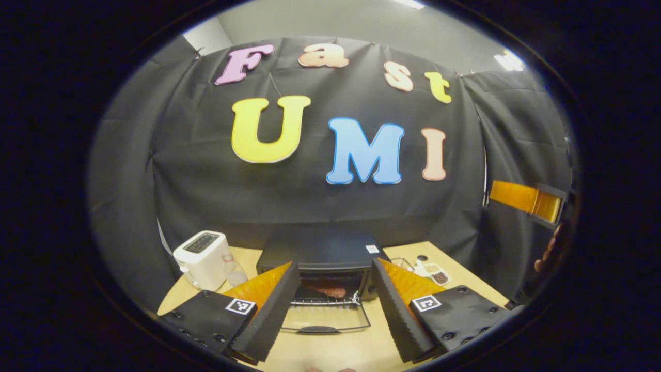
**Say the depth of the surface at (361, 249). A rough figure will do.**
44 cm

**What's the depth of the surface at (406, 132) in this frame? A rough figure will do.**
71 cm

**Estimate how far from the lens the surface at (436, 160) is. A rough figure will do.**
76 cm

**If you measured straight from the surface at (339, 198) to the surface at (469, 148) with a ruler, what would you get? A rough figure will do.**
94 cm

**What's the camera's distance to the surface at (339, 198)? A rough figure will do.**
72 cm

